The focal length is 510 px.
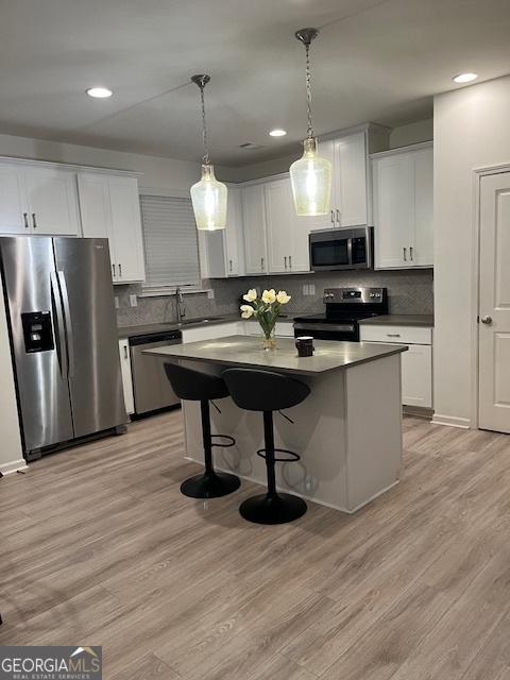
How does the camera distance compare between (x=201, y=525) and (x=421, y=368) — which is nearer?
(x=201, y=525)

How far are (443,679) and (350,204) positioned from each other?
13.5ft

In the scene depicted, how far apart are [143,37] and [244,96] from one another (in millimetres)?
1158

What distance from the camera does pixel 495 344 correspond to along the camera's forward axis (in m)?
4.00

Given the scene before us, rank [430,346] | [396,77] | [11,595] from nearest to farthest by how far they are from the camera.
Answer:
[11,595], [396,77], [430,346]

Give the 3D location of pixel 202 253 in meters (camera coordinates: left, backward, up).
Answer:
(0.63, -6.10, 1.03)

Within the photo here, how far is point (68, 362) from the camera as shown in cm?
427

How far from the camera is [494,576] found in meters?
2.27

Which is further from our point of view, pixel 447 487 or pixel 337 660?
pixel 447 487

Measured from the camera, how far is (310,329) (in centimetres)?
521

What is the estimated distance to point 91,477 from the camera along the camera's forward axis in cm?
371

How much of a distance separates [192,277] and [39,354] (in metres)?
2.36

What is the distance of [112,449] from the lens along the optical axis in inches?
169

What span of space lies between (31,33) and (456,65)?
2622 millimetres

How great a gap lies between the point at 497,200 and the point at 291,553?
9.82 feet

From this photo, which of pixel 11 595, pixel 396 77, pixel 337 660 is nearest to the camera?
pixel 337 660

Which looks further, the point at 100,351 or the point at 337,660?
the point at 100,351

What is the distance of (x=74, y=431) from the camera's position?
4344 mm

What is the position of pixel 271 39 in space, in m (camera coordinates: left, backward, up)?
(-0.09, -2.87, 1.68)

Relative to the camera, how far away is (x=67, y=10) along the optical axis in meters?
2.42

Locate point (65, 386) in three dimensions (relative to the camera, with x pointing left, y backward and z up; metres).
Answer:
(1.58, -4.26, -0.39)

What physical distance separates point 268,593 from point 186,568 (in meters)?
0.45

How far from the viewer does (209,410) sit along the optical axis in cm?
361
